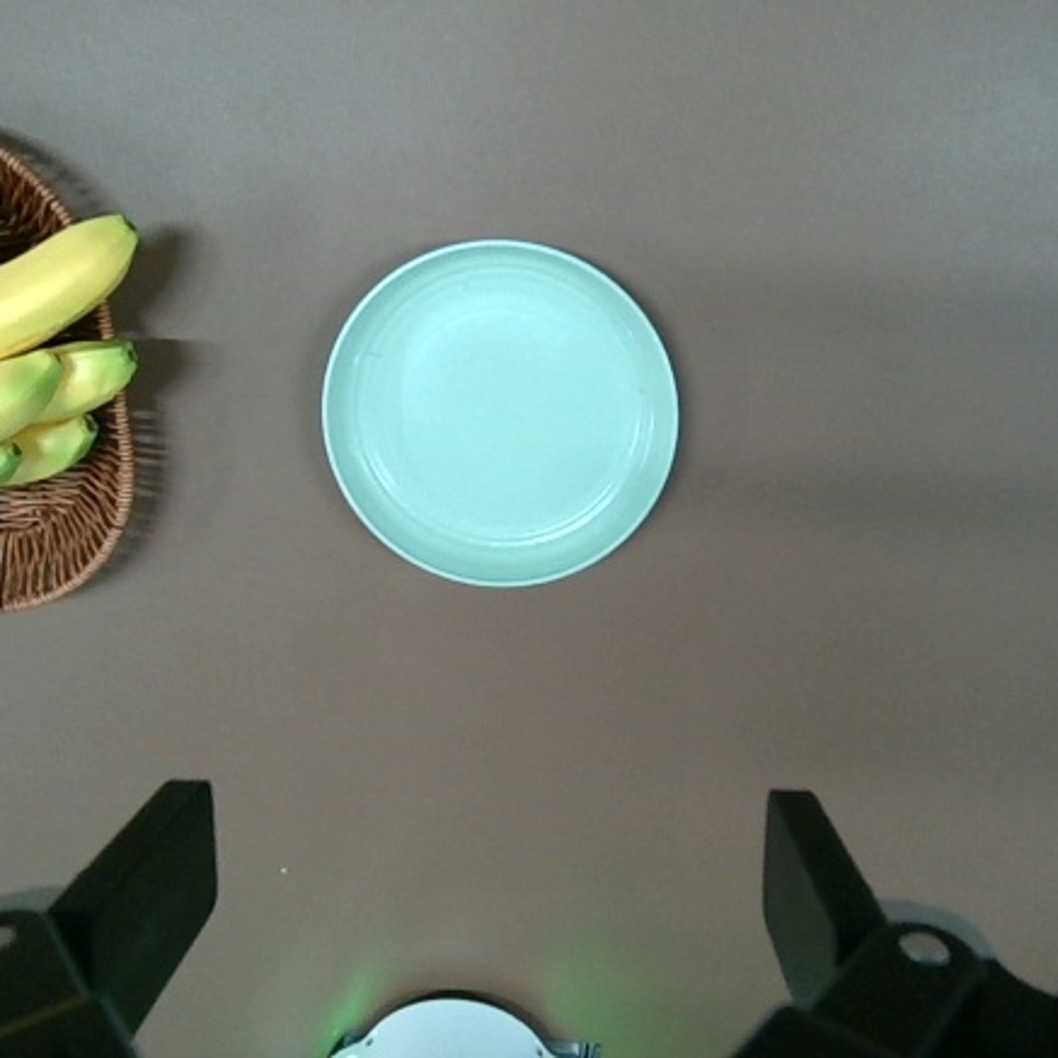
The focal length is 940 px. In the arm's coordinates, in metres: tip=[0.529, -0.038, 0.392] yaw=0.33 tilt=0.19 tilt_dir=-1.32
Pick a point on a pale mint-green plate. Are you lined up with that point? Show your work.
Pale mint-green plate: pixel (502, 391)
Where the gripper would land: (541, 409)
Offset right in the picture ~ -0.023 m
Offset up in the picture ~ 0.011 m
Picture right, in the arm's axes = (cos(yaw), sin(yaw)) = (cos(0.33), sin(0.33)) = (0.946, 0.324)
Picture up, in the arm's axes = (-sin(yaw), cos(yaw)) = (-0.324, 0.946)
Move = offset right * picture right + offset up * picture up = -0.023 * (0.946, 0.324) + 0.011 * (-0.324, 0.946) = (-0.025, 0.003) m
New position = tip + move = (0.529, -0.038) + (-0.025, 0.003) = (0.504, -0.035) m
Distance to move = sqrt((-0.025)**2 + 0.003**2) = 0.025 m
Lined up (within 0.02 m)? 0.025 >= 0.02, so no
